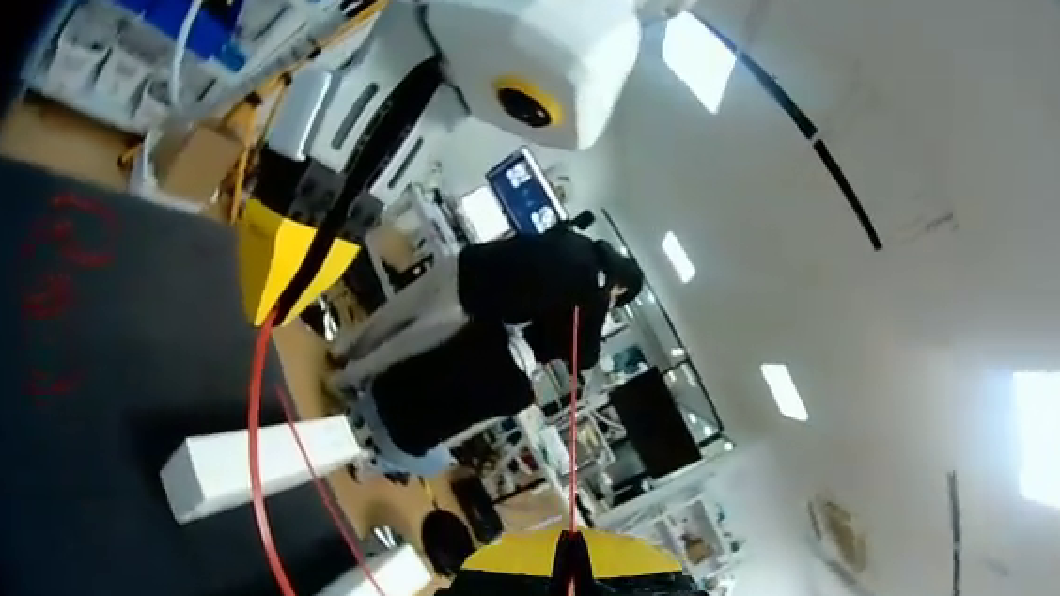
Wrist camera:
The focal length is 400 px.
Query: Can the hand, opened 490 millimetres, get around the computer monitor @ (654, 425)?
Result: Yes
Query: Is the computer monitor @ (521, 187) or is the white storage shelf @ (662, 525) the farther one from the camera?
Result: The white storage shelf
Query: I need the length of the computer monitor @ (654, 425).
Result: 593 millimetres
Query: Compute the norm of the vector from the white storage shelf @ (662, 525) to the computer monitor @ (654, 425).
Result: 2641 millimetres
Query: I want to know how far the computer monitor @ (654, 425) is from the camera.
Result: 2262 millimetres
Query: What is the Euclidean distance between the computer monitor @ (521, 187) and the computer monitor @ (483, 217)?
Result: 323 millimetres
